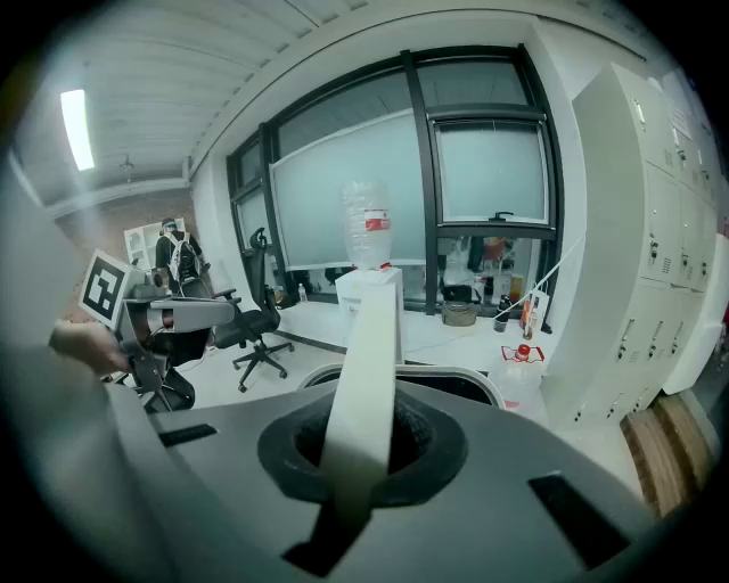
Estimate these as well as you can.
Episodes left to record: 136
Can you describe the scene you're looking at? I'm in a room with large dark-framed windows, a water dispenser with a big clear bottle on top, and pale lockers to the right. On the left are a black office chair, a black-and-white square marker and a person standing in the background. Part of a grey device with a pale bar sticking out of it fills the bottom of my view.
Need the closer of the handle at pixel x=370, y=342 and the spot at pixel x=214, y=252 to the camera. The handle at pixel x=370, y=342.
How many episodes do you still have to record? 136 episodes
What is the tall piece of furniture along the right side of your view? A bank of lockers
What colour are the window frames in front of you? Black
